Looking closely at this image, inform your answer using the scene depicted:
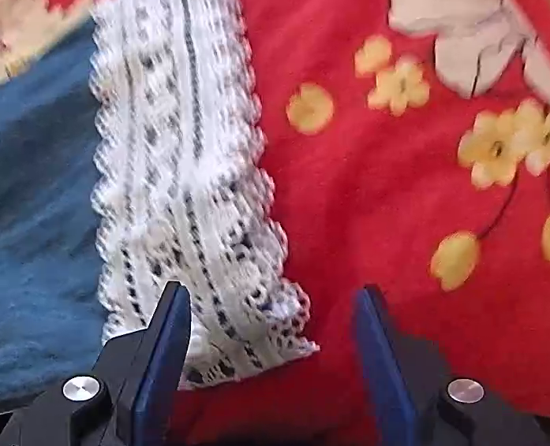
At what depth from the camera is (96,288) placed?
0.171 meters

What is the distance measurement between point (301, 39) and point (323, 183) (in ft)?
0.246

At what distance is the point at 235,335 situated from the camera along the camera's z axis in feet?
0.481

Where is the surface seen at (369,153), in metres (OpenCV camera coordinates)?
(0.032, -0.023, 0.161)

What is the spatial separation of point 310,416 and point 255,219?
6.6cm

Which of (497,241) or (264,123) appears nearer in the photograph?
(497,241)

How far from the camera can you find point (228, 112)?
17.5cm

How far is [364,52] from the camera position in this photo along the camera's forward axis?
0.182m

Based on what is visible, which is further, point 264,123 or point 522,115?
point 264,123

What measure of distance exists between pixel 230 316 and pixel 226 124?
0.229 feet

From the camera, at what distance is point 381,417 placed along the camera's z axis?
0.288ft

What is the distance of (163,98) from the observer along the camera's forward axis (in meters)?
0.190

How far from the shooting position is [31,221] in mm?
205

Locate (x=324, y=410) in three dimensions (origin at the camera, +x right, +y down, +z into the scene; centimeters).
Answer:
(1.6, 6.0, 14.4)

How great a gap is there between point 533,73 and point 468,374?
112 mm

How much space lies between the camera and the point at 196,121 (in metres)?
0.179

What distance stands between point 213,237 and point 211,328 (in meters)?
0.029

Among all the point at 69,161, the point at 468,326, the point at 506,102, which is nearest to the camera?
the point at 468,326

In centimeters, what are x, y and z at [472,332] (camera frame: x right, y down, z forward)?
(5.8, 3.3, 13.3)

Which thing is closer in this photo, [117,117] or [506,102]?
[506,102]

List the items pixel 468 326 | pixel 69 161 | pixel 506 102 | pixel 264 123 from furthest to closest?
pixel 69 161 → pixel 264 123 → pixel 506 102 → pixel 468 326

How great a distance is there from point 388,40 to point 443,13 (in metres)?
0.029

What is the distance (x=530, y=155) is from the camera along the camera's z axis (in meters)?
0.146
